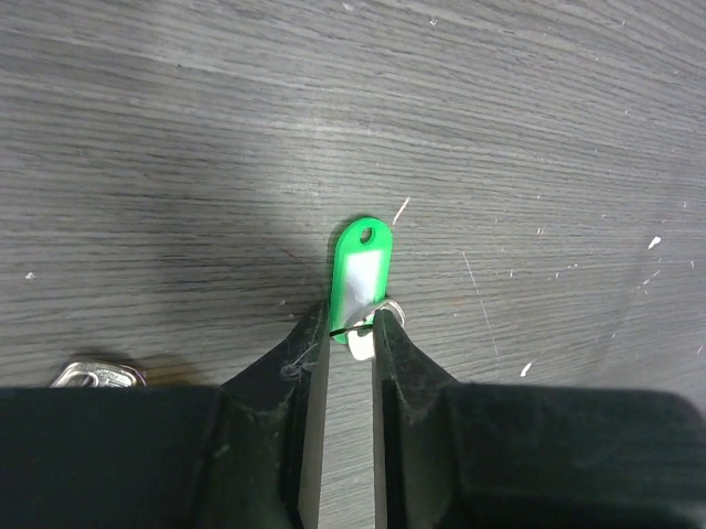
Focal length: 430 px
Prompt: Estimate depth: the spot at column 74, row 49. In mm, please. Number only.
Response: 90

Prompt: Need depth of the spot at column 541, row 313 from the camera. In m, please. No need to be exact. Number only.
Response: 0.22

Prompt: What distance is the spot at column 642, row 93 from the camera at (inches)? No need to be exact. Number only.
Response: 7

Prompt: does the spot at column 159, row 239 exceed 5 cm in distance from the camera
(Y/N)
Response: Y.

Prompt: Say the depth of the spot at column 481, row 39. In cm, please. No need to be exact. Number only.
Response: 14

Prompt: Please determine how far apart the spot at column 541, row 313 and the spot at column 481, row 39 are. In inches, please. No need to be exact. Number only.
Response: 5

